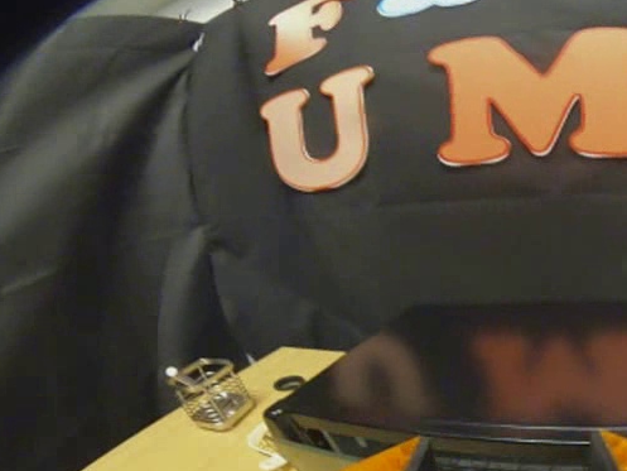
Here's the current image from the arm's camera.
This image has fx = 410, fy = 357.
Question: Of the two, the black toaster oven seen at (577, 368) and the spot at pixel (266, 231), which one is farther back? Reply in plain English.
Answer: Ranking the black toaster oven seen at (577, 368) and the spot at pixel (266, 231) by depth, the farther comes out as the spot at pixel (266, 231).

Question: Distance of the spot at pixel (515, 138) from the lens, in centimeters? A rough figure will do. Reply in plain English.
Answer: In camera coordinates, the spot at pixel (515, 138) has a depth of 63 centimeters.

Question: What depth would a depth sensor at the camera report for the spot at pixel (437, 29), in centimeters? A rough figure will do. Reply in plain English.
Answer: Along the camera's viewing axis, the spot at pixel (437, 29) is 70 centimeters out.

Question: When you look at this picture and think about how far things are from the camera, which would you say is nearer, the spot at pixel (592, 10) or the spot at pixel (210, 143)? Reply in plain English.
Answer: Of the spot at pixel (592, 10) and the spot at pixel (210, 143), the lower depth value goes to the spot at pixel (592, 10).

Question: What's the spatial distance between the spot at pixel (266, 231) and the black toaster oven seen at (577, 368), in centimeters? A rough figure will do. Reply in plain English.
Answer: The segment joining the spot at pixel (266, 231) and the black toaster oven seen at (577, 368) has a length of 94 centimeters.

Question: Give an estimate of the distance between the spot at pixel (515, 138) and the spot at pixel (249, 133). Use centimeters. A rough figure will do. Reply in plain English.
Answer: Straight-line distance, the spot at pixel (515, 138) to the spot at pixel (249, 133): 68 centimeters.

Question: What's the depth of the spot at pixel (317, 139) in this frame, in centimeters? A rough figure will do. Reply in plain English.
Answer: In camera coordinates, the spot at pixel (317, 139) has a depth of 93 centimeters.

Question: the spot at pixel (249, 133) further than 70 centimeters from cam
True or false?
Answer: True

